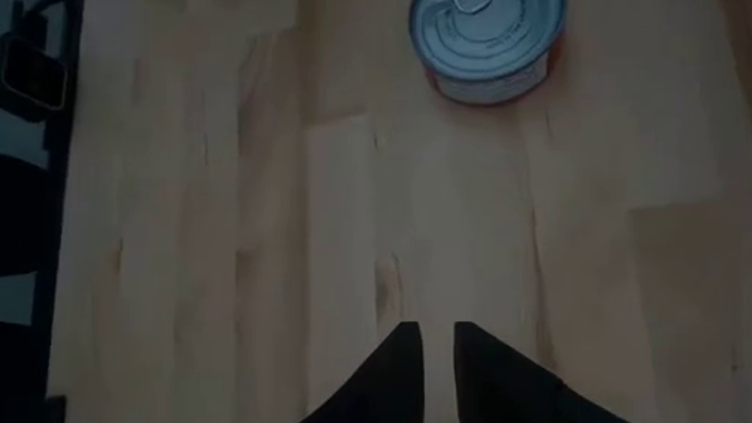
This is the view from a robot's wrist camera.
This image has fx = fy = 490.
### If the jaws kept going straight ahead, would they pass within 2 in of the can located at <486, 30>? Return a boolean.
False

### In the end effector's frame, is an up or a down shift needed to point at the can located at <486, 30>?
Up.

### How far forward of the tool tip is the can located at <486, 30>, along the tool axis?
19.2 cm.

